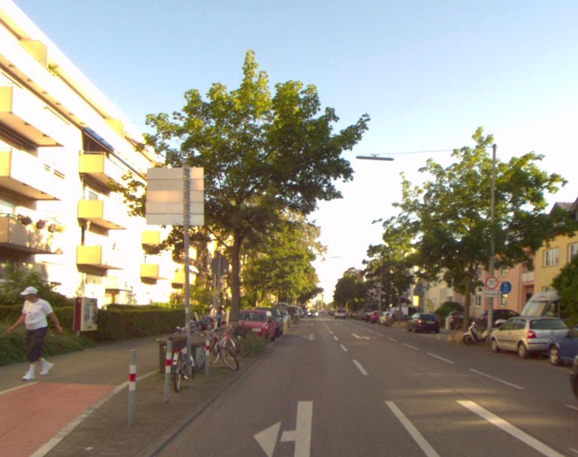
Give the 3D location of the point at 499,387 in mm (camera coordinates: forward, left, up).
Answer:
(9245, -4624, -3424)

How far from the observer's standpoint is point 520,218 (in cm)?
2093

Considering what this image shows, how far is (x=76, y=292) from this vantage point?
2761 cm

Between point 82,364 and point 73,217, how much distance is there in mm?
18482

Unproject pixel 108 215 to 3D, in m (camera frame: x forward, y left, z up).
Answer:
(28.80, 10.78, 0.56)

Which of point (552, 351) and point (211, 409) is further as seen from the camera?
point (552, 351)

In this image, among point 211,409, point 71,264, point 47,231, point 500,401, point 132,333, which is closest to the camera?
point 211,409

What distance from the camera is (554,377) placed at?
10966 millimetres

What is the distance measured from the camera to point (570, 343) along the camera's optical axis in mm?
11962

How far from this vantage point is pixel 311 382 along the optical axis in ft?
31.8

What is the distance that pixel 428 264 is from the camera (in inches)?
1014

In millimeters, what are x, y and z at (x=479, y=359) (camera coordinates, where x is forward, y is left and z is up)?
(15401, -6865, -4647)

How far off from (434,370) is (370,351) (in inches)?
196

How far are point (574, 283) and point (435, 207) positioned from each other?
768 centimetres

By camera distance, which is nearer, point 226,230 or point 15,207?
point 226,230

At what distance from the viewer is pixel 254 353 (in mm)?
13755

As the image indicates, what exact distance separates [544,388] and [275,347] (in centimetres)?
1090

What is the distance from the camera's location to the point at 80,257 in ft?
91.3

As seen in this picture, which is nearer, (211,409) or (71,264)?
(211,409)

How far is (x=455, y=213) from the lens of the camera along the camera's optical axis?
70.2 ft

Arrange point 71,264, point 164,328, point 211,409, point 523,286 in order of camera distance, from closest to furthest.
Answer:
1. point 211,409
2. point 164,328
3. point 71,264
4. point 523,286

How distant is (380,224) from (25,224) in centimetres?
1753

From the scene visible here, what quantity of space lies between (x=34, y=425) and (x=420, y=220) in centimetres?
2074
